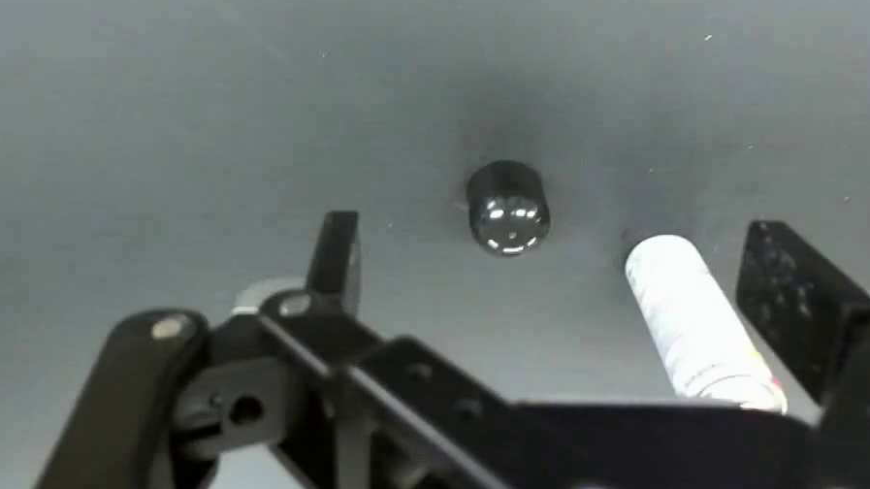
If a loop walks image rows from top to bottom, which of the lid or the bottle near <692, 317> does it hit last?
the bottle
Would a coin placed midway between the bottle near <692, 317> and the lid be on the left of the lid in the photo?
no
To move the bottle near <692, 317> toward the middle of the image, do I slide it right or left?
left
